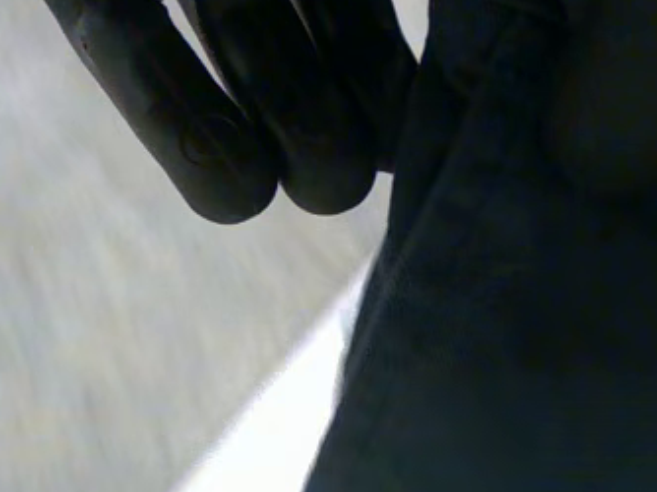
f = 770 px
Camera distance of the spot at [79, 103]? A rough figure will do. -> 591mm.
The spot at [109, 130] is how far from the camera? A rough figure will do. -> 598mm.
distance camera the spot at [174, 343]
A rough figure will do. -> 617mm.
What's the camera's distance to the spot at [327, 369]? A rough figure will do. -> 604mm.
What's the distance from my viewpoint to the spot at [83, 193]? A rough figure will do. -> 592mm.
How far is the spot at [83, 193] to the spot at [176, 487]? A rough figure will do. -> 237mm.
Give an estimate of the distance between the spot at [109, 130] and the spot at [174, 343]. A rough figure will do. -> 169mm.
